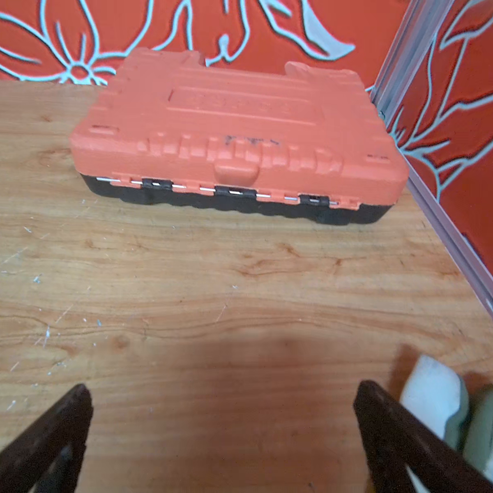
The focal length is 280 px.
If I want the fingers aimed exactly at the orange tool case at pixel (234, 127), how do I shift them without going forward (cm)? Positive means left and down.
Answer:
-0.7, -6.3
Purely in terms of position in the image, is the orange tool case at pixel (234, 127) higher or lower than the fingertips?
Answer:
higher
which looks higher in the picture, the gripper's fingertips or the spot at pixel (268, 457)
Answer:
the gripper's fingertips
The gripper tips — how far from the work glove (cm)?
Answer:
15.0
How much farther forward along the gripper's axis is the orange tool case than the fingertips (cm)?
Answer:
18.6
